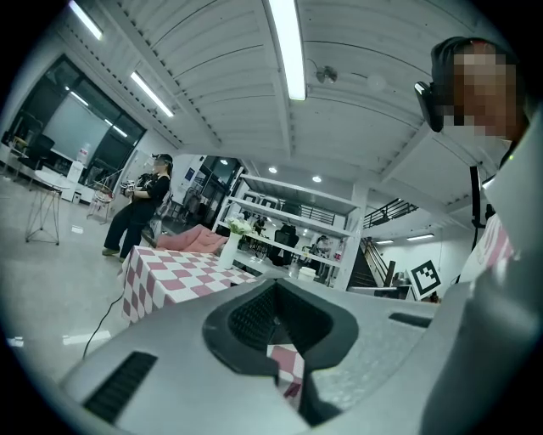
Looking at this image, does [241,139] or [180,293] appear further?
[241,139]

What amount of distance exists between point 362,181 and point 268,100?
7.253ft

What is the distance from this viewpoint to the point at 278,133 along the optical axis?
7.312 feet

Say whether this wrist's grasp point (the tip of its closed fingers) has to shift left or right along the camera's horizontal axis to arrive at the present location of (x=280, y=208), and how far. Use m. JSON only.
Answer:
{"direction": "right", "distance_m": 0.112}

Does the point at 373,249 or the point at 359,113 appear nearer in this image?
the point at 359,113

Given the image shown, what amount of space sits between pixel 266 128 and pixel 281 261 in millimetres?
2649

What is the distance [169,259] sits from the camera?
0.521m

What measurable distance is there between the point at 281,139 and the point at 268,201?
4.507ft

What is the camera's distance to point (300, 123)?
6.041 ft

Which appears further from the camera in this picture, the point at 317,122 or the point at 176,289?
the point at 317,122

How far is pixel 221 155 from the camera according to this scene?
325.5 centimetres

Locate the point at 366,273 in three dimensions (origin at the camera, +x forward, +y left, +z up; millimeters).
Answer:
(4098, -3650, -2204)

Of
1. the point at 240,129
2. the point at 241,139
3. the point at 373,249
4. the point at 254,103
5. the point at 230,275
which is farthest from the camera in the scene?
the point at 373,249

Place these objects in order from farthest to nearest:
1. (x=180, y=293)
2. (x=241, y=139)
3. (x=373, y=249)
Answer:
(x=373, y=249) → (x=241, y=139) → (x=180, y=293)

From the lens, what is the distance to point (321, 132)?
1855 millimetres

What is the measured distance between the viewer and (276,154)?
2688 mm

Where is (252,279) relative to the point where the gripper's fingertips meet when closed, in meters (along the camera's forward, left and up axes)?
(0.644, 0.136, -0.346)

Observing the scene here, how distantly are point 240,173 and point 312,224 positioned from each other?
4.632 ft

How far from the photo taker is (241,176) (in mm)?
2051

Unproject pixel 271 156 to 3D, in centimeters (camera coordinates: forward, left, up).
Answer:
(270.6, 1.9, 132.9)

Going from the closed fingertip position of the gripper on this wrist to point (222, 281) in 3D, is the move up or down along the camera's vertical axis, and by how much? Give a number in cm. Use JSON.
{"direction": "down", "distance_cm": 26.9}

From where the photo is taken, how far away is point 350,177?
7.420ft

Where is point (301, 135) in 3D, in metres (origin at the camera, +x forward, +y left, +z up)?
(2.090, -0.525, 1.477)

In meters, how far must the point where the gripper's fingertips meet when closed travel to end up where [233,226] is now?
0.726

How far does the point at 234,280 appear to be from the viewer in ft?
2.092

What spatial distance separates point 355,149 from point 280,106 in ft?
4.825

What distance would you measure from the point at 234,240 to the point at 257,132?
2.443 m
